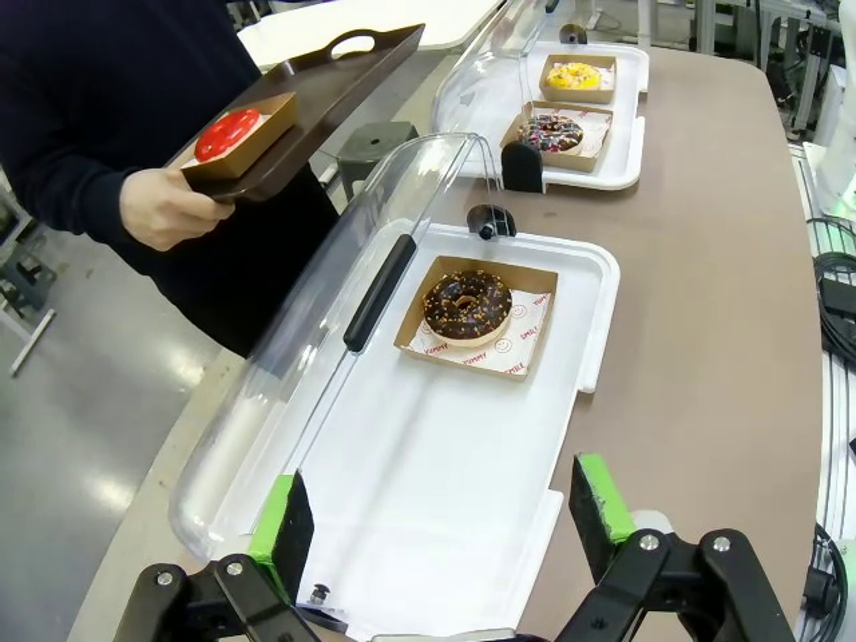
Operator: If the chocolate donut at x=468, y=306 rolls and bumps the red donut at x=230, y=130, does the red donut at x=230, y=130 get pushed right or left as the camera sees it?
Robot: left
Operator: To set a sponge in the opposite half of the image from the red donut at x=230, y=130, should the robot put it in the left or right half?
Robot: right
